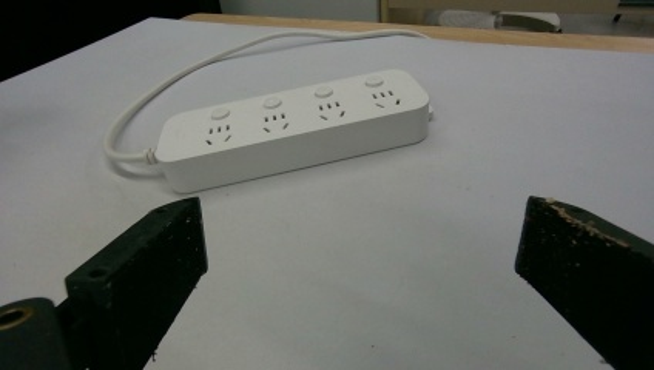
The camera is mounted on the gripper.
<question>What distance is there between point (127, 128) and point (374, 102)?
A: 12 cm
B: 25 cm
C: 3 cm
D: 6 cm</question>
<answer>B</answer>
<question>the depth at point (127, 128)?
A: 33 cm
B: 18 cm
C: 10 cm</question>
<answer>A</answer>
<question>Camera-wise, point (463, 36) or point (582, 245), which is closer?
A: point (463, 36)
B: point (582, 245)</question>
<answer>B</answer>
